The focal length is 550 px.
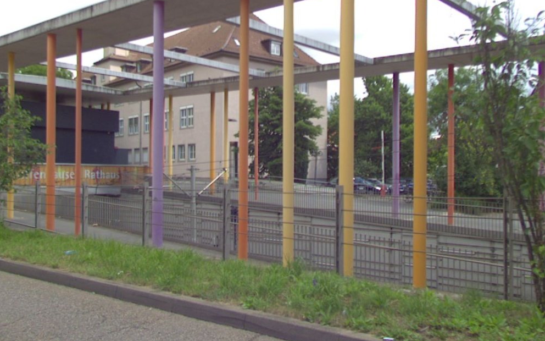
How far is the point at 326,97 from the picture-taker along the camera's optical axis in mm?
58700

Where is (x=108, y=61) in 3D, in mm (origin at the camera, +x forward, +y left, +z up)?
(67112, 20423, 13193)

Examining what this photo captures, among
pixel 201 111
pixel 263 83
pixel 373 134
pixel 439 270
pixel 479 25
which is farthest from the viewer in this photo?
pixel 373 134

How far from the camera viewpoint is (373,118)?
54.9m

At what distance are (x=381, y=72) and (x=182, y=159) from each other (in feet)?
113

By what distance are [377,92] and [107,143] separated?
3135cm

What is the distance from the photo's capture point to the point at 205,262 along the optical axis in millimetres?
14491

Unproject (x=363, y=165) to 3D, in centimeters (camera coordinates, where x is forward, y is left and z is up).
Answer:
(5339, -871, 46)

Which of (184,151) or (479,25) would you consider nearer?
(479,25)

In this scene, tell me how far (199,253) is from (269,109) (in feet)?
84.2

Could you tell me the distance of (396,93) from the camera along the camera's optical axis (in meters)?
59.0

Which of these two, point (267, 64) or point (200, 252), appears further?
point (267, 64)

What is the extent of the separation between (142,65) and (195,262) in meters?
51.8

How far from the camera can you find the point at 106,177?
3323 centimetres

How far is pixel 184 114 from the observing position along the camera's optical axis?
54467 mm

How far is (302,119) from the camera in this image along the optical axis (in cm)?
3990

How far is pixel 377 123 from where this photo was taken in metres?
54.3

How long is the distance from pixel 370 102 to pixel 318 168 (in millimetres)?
8343

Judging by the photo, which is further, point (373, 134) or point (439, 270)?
point (373, 134)

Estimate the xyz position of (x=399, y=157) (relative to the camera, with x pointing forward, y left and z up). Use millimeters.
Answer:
(56579, -12885, 1358)

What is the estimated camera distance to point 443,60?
823 inches

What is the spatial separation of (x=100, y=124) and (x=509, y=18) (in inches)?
1315

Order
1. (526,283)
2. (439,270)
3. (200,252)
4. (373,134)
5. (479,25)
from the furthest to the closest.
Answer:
(373,134) > (439,270) > (526,283) > (200,252) > (479,25)
